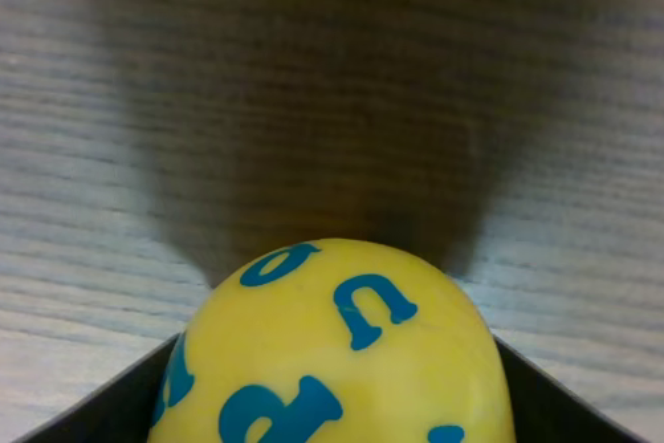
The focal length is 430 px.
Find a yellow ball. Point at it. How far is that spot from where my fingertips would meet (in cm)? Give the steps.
Where the fingertips would meet: at (324, 357), depth ≈ 9.5 cm
Yellow ball: at (334, 350), depth ≈ 6.5 cm
Forward = object depth - fingertip depth = 6.5 - 9.5 = -3.0 cm
Right of the fingertips ≈ 0.2 cm
Down from the fingertips ≈ -1.2 cm
Distance = sqrt(forward^2 + right^2 + down^2) = sqrt((-3.0)^2 + 0.2^2 + (-1.2)^2) = 3.2 cm
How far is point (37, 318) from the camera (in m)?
0.12
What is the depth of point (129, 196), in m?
0.09
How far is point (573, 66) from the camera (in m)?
0.08
